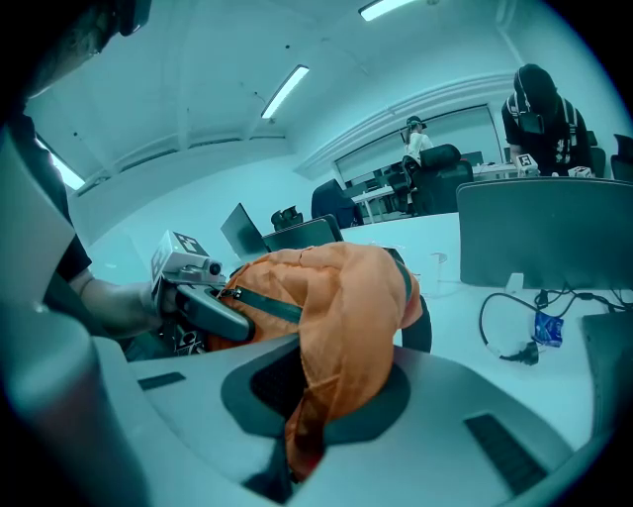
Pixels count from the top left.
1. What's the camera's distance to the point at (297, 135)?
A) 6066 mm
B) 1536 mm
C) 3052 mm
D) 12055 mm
C
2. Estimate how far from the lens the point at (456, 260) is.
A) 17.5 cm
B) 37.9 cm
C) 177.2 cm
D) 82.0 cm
B
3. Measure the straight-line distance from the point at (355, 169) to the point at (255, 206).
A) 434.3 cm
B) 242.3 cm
B
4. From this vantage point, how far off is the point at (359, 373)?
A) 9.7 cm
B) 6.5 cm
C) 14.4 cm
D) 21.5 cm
B
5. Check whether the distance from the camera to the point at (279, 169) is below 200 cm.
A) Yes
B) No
B
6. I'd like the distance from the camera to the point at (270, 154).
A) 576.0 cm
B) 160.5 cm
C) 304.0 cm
C
